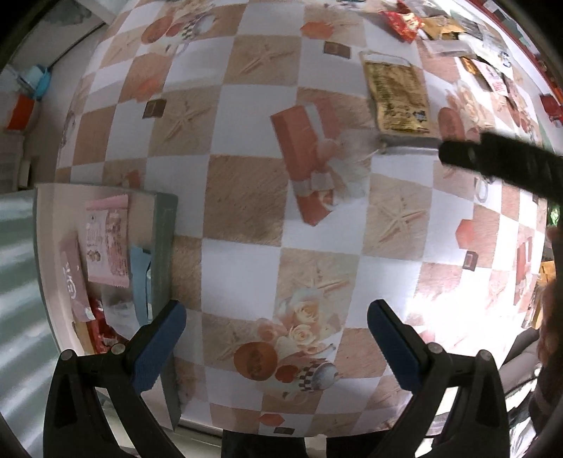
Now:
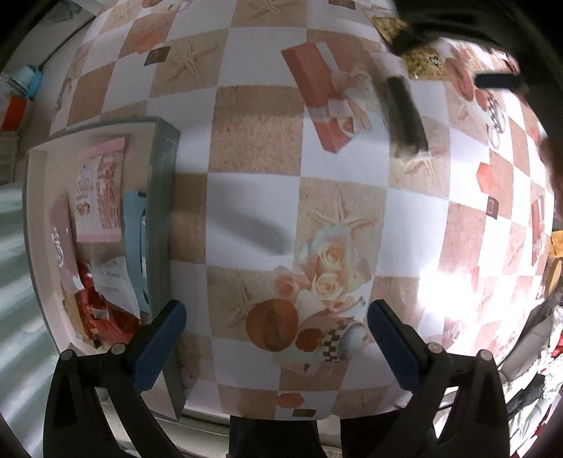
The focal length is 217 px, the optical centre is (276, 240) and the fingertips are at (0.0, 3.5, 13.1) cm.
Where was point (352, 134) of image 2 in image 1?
[331, 206]
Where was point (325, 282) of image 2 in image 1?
[300, 331]
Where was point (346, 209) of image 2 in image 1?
[320, 274]
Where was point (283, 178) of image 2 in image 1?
[266, 248]
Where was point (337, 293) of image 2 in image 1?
[311, 340]
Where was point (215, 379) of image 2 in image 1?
[207, 398]
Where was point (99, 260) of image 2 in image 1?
[109, 300]
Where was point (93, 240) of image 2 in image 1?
[103, 282]
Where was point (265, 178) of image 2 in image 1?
[251, 247]
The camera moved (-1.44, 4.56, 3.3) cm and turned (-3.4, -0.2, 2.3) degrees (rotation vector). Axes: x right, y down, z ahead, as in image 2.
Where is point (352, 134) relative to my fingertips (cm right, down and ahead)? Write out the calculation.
Match in image 1: (331, 206)
Lens distortion: too large to triangulate
Depth by eye ~ 16.2 cm
Right of the camera ~ 6.5 cm
Down from the camera ~ -9.1 cm
From the fingertips = (right, down, depth) - fingertips = (6.5, -9.1, 16.2) - (0.0, 3.5, 13.1) = (6.5, -12.6, 3.1) cm
Would the fingertips close on that exact spot? no
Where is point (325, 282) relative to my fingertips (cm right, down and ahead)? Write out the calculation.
Match in image 1: (300, 331)
Lens distortion: too large to triangulate
Depth by eye ~ 18.9 cm
Right of the camera ~ 4.4 cm
Down from the camera ~ 3.8 cm
From the fingertips = (right, down, depth) - fingertips = (4.4, 3.8, 18.9) - (0.0, 3.5, 13.1) = (4.4, 0.3, 5.8) cm
Would the fingertips close on that exact spot? no
